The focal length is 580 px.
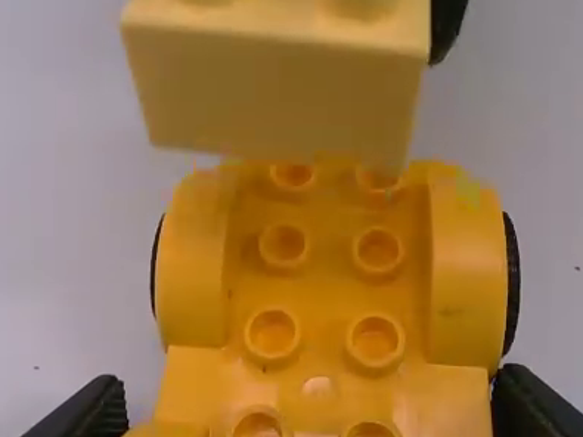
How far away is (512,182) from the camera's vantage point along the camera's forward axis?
13.4cm

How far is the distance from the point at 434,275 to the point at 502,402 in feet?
0.069

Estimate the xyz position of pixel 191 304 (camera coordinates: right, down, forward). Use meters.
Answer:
(-0.015, 0.013, 0.087)

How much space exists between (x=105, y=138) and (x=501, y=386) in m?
0.114

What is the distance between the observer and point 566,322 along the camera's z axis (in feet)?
0.376

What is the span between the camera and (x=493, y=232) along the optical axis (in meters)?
0.087

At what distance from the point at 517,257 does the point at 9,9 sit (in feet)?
0.584

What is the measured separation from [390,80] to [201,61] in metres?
0.020

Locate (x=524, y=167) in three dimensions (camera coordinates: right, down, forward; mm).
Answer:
(56, -12, 136)

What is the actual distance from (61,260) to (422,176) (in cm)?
8.5

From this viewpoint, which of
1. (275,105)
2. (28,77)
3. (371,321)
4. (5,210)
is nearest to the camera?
(275,105)

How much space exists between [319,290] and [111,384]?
35 mm

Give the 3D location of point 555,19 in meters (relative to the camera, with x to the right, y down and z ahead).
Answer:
(0.078, -0.058, 0.164)

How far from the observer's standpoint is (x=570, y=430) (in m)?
0.070

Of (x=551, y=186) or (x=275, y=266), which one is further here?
(x=551, y=186)

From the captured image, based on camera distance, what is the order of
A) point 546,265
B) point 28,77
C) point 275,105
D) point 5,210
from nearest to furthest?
point 275,105 → point 546,265 → point 5,210 → point 28,77

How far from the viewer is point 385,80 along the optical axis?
60 millimetres

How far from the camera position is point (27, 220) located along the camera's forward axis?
0.140 meters

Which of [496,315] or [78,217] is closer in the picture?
[496,315]

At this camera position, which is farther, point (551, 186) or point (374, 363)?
point (551, 186)

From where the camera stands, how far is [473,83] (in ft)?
0.501

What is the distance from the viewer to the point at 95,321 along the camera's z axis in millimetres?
124

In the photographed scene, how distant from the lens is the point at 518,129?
0.468 ft
